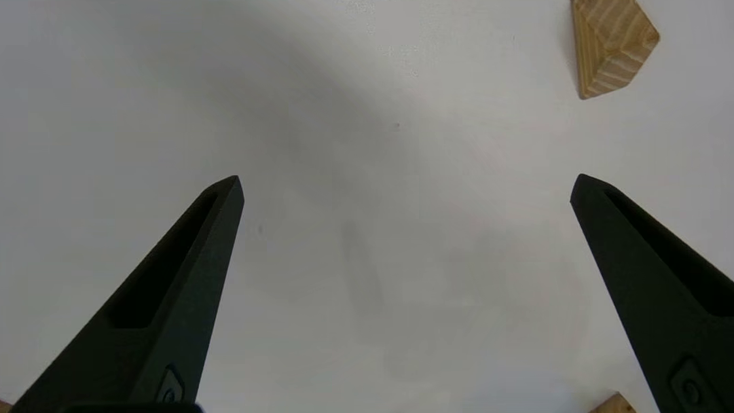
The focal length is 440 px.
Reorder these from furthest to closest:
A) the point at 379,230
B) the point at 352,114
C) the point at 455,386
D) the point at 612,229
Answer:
the point at 455,386 > the point at 379,230 > the point at 352,114 > the point at 612,229

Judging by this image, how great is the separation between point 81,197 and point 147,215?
0.03m

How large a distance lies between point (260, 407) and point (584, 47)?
26.4 centimetres

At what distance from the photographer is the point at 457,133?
213 millimetres

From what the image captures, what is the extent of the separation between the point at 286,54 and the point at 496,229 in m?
0.14

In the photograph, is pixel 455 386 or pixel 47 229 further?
pixel 455 386

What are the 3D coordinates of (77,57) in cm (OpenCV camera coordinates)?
(-12.0, -6.2, 18.5)

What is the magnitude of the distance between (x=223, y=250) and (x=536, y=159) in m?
0.17

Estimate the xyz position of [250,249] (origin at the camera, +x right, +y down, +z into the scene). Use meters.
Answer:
(-0.059, 0.022, 0.226)

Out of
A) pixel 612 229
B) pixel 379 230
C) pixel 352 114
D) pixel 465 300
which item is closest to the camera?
pixel 612 229

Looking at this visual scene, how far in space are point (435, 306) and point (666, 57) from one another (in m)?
0.17

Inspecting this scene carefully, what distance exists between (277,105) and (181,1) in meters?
0.06

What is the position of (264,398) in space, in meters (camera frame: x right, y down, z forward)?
(-0.061, 0.115, 0.264)

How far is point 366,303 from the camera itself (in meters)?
0.25

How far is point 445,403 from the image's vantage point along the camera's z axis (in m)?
0.28

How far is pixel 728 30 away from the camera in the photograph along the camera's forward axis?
8.15 inches

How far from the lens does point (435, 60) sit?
0.654ft

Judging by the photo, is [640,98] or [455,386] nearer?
[640,98]

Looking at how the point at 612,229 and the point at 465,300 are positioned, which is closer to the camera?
the point at 612,229

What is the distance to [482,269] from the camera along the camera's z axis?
0.24 metres

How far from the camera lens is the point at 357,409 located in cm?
27.5

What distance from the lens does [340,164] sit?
0.701ft

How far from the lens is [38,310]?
0.23m
